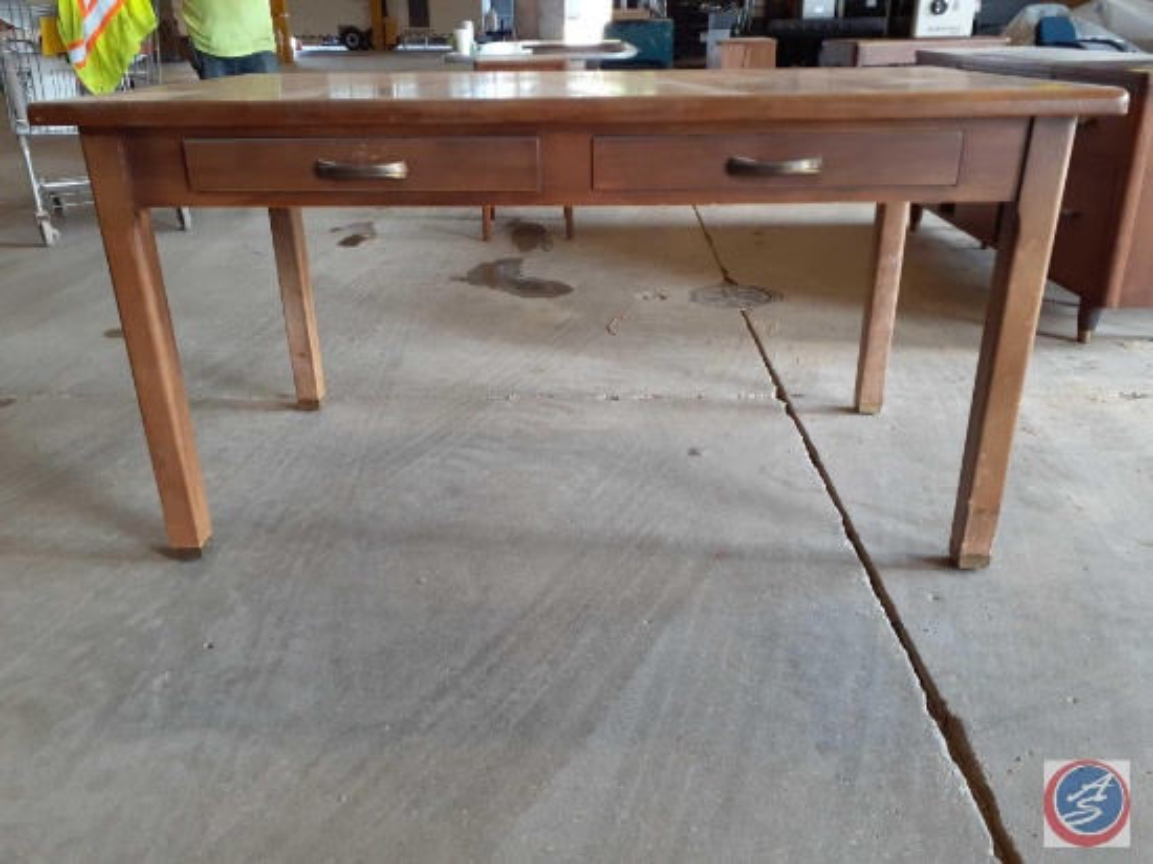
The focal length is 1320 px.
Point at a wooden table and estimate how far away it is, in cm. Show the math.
Position in the image: (585, 168)
Edges: (99, 193), (1055, 193)
Apparent size = 1055 - 99 = 956 px
Real size: about 138.2 cm
Distance = focal length * real size / apparent size = 1320 * 138.2 / 956 = 190.8 cm
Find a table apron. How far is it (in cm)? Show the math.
Position in the image: (573, 168)
Edges: (137, 168), (1017, 160)
Apparent size = sqrt((1017 - 137)^2 + (168 - 160)^2) = 880 px
Real size: about 127.4 cm
Distance = focal length * real size / apparent size = 1320 * 127.4 / 880 = 191.1 cm
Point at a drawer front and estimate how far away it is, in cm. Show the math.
Position in the image: (774, 149)
Edges: (594, 162), (959, 158)
Apparent size = sqrt((959 - 594)^2 + (162 - 158)^2) = 365 px
Real size: about 52.3 cm
Distance = focal length * real size / apparent size = 1320 * 52.3 / 365 = 189.1 cm
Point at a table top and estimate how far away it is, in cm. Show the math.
Position in the image: (575, 101)
Edges: (30, 110), (1120, 93)
Apparent size = sqrt((1120 - 30)^2 + (110 - 93)^2) = 1090 px
Real size: about 154.4 cm
Distance = focal length * real size / apparent size = 1320 * 154.4 / 1090 = 187.0 cm
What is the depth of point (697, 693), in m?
1.888
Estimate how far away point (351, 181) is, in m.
1.917
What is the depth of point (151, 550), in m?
2.239
